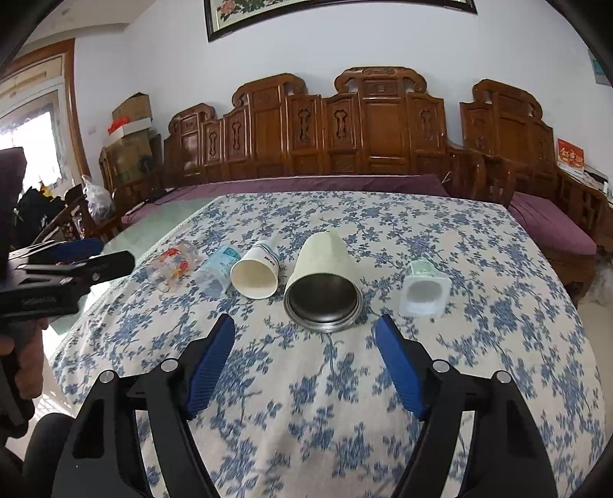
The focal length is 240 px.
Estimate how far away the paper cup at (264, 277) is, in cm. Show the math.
Actual size ≈ 6.9 cm
Opposite edges: (243, 256), (276, 289)
Apparent size = √((276 − 243)² + (289 − 256)²) = 47 px
Distance from the camera = focal length × actual size ÷ apparent size = 240 × 6.9 ÷ 47 = 35.2 cm
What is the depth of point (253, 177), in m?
1.47
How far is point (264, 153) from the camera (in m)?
1.39
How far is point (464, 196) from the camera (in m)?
0.72
